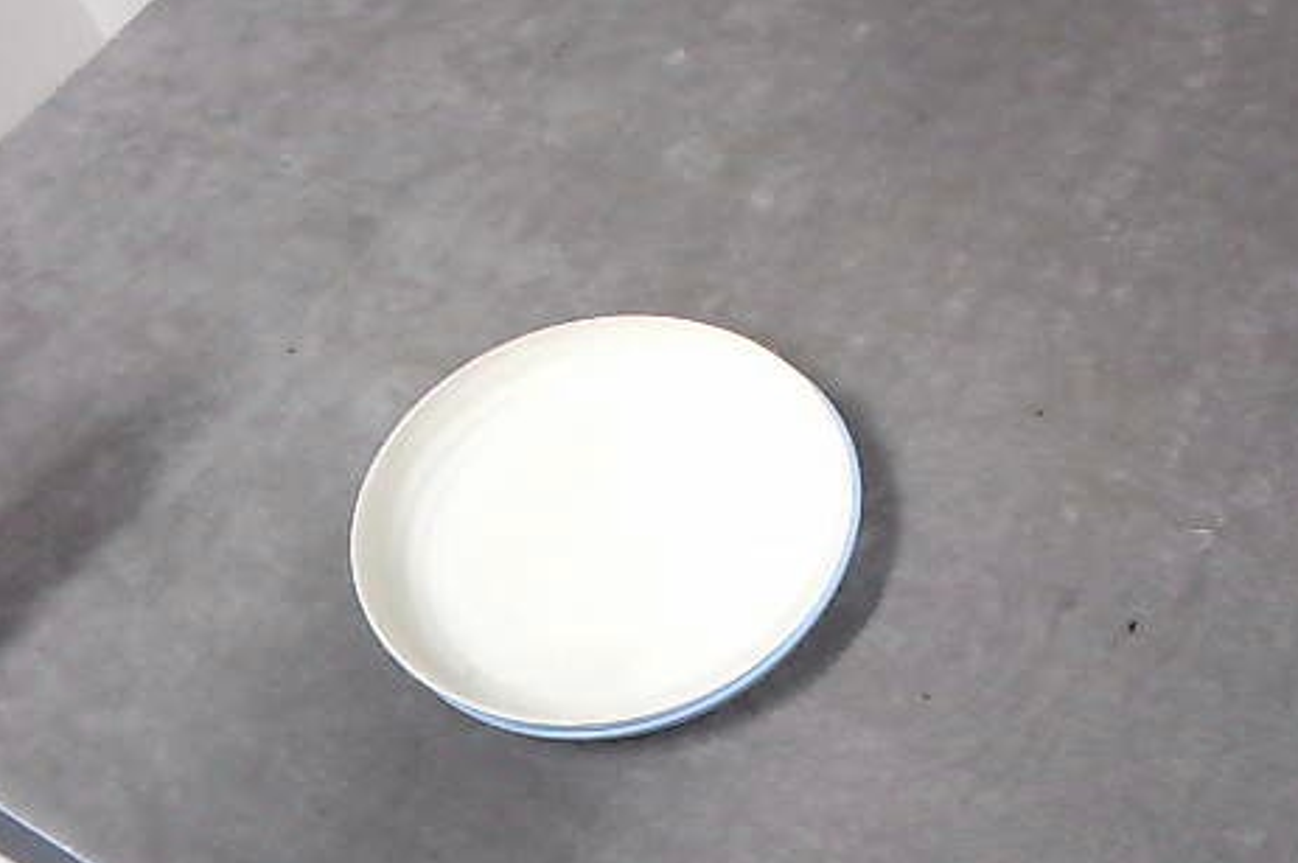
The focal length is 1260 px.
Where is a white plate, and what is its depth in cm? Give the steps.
Position in the image: (604, 525)
Endpoints: (439, 690), (772, 357)
Size in the image = sqrt((772 - 439)**2 + (690 - 357)**2) = 471 px
Actual size ~ 19.3 cm
Distance = focal length * actual size / size in the image = 1260 * 19.3 / 471 = 51.6 cm
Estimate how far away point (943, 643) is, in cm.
47.1
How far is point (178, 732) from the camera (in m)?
0.530
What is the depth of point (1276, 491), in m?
0.476
